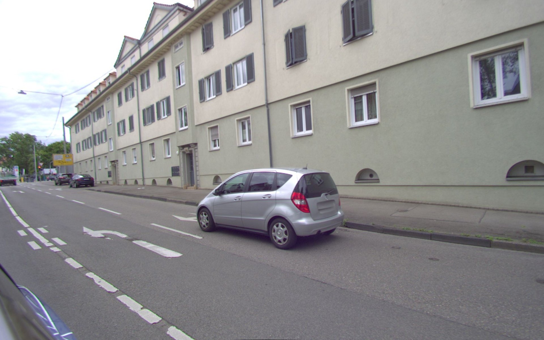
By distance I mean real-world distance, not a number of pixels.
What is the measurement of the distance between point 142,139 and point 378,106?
68.8 feet

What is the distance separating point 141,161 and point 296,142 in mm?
18008

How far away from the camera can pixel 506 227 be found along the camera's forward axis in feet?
19.1

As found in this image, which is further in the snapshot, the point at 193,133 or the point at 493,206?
the point at 193,133

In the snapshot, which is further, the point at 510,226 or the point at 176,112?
the point at 176,112

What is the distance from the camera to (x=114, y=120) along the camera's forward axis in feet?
98.4

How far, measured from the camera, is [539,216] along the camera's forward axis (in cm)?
668

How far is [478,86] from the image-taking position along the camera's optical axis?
793 centimetres

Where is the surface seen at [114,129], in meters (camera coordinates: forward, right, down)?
(29.99, -16.28, -4.06)

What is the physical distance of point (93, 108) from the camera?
3541 centimetres

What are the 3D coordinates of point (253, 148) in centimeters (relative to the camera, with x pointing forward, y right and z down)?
(1443, -73, -104)

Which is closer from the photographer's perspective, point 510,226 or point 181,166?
point 510,226

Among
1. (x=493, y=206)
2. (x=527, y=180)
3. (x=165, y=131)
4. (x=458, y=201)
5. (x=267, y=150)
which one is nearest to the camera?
(x=527, y=180)

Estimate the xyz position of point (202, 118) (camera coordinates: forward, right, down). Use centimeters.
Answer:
(1760, -405, -306)

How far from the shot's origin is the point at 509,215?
679 centimetres

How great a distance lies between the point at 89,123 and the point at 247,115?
106ft

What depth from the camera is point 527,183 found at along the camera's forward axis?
280 inches

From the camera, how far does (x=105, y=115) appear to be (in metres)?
32.3

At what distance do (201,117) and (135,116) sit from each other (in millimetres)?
11426

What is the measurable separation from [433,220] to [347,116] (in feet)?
16.5

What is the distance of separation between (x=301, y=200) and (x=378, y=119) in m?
6.14

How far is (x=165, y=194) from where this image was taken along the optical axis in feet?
54.8

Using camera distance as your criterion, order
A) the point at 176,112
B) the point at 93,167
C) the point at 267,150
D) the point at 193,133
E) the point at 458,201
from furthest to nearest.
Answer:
1. the point at 93,167
2. the point at 176,112
3. the point at 193,133
4. the point at 267,150
5. the point at 458,201
